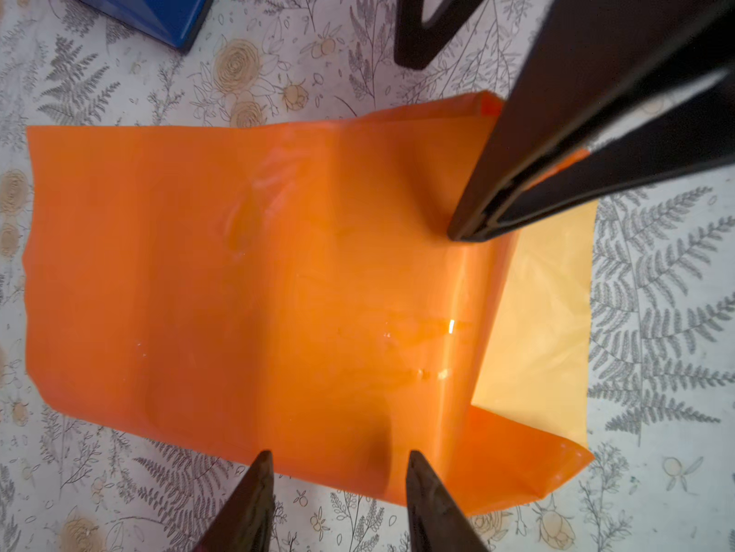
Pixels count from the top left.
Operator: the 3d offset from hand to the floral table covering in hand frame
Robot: 26.1 centimeters to the left, 15.9 centimeters down, 9.7 centimeters forward.
